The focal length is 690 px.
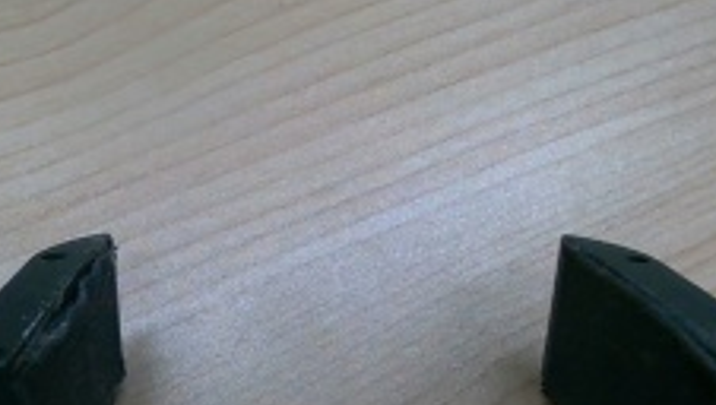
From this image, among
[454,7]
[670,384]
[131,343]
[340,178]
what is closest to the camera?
[670,384]

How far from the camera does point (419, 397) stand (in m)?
0.106

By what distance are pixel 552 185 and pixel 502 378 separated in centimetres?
3.9

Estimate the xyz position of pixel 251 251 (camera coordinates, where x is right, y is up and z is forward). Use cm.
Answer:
(-1.8, -0.8, 11.6)

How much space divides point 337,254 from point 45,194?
5.3 cm

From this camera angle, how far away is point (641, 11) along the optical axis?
0.158m

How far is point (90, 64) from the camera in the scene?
0.441 feet

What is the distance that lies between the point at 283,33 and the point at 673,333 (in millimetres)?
99

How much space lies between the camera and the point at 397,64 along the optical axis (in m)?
0.142

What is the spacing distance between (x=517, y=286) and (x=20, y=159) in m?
0.091

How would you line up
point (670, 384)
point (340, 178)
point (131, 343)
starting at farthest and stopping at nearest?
point (340, 178) > point (131, 343) > point (670, 384)

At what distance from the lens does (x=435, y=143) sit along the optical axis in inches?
5.21

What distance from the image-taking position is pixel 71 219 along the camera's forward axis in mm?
115

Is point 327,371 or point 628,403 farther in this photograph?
point 327,371

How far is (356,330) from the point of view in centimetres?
11.0

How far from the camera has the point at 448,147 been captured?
0.132 meters

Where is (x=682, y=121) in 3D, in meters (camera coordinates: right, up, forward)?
(0.061, 0.015, 0.142)

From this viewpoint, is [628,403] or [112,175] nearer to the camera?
[628,403]

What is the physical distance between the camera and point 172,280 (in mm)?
111

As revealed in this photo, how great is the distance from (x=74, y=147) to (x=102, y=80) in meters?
0.017

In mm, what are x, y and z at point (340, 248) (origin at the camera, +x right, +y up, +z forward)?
(-3, -8, 118)

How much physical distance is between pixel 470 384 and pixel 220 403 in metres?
0.039

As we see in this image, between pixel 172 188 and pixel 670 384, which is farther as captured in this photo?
pixel 172 188
